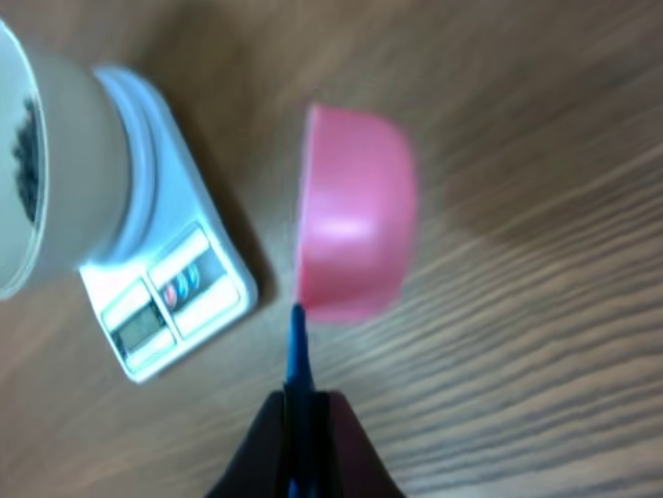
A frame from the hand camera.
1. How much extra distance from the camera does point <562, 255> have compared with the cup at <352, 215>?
Approximately 6.8 cm.
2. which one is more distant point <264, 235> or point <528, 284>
Point <264, 235>.
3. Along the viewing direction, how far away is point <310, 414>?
Approximately 8.4 cm.
